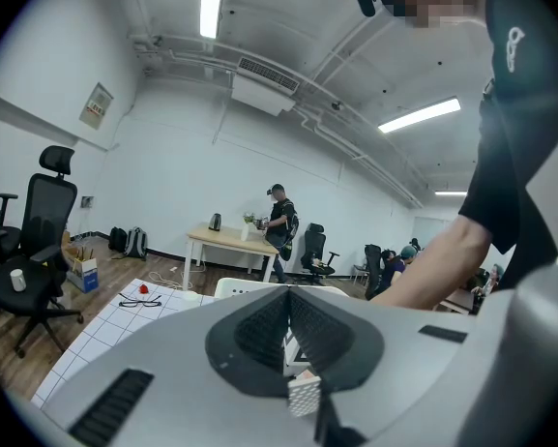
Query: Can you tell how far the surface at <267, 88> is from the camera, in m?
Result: roughly 1.612 m
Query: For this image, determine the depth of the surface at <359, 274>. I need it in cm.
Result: roughly 347.2 cm
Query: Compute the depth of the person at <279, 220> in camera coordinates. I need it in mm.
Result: roughly 1893 mm
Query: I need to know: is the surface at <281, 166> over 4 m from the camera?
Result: no
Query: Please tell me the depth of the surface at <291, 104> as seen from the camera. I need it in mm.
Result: roughly 1842 mm
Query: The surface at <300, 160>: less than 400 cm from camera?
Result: yes
